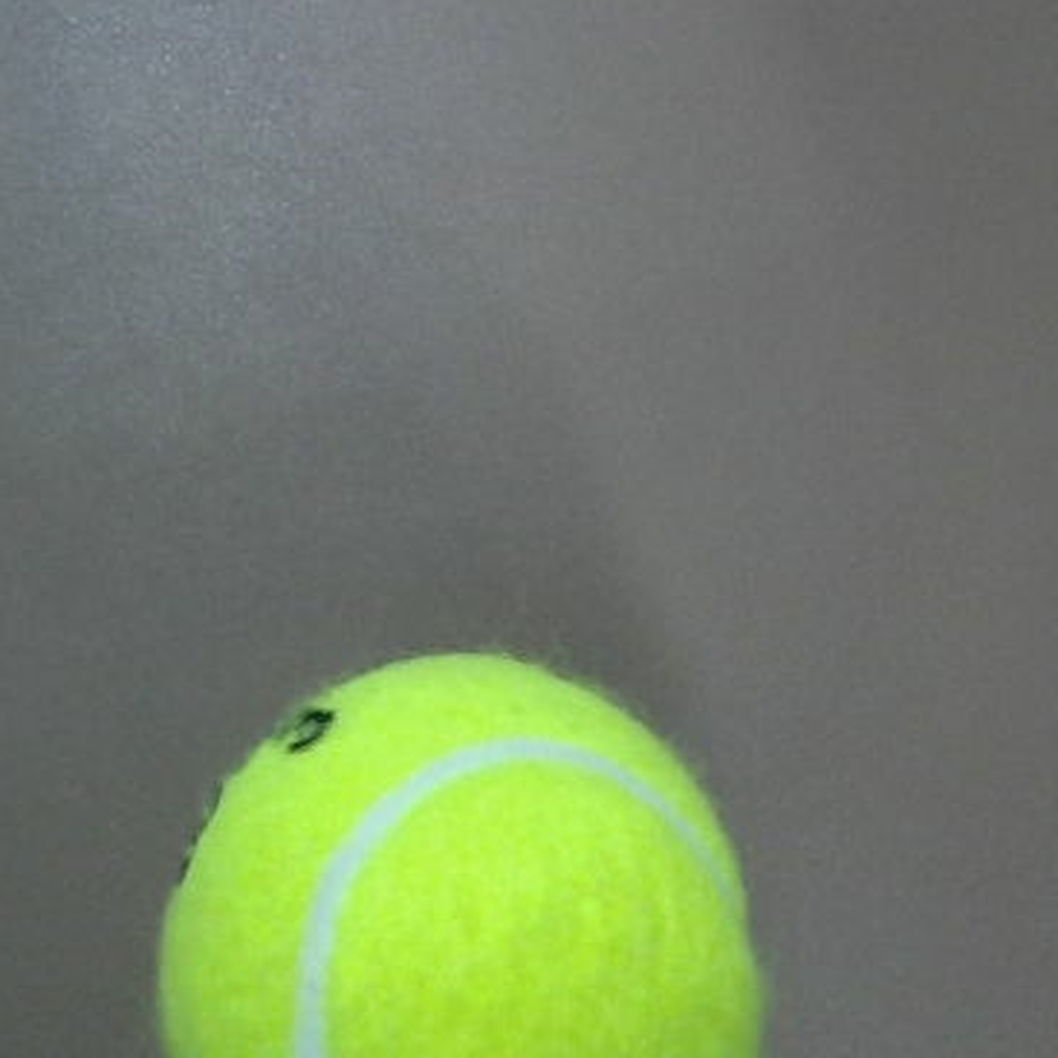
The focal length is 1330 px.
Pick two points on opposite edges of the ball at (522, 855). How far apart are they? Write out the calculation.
Actual size ≈ 5.8 cm
Endpoints: (189, 855), (732, 855)
Size in pixels = 732 - 189 = 543 px
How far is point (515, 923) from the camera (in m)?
0.124
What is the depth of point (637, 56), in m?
0.222
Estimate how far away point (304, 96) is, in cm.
21.6
